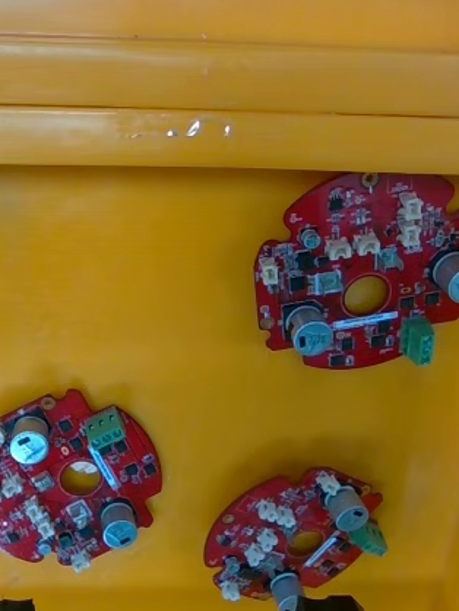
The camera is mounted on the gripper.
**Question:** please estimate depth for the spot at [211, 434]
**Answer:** The depth is 26.9 cm.

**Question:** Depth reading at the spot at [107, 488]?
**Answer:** I'd say 26.6 cm.

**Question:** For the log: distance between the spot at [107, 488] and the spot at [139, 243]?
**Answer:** My estimate is 12.0 cm.

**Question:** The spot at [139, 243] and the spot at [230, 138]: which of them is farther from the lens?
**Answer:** That would be the spot at [139, 243].

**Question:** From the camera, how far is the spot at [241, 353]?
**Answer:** 25.5 cm from the camera.

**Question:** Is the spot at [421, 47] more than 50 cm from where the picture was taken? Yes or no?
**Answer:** no

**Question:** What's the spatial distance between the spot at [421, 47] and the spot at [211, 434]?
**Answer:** Roughly 17.9 cm in a straight line.

